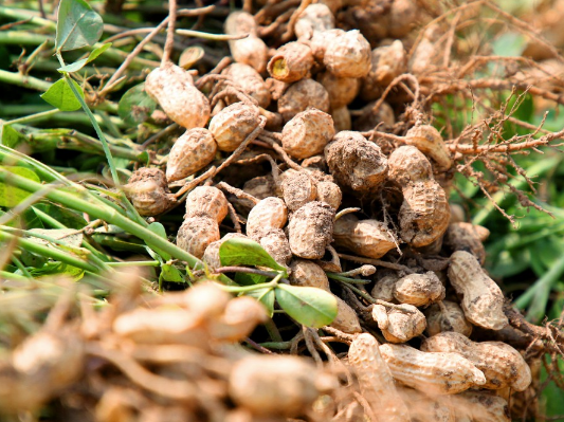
Measured from the camera, the closer of point [57, 347] and the peanut at [486, 360] is point [57, 347].
Point [455, 235] lies at a distance from the peanut at [486, 360] of about 6 centimeters.
In camera coordinates, point [368, 180] has a depth of 28 centimeters.
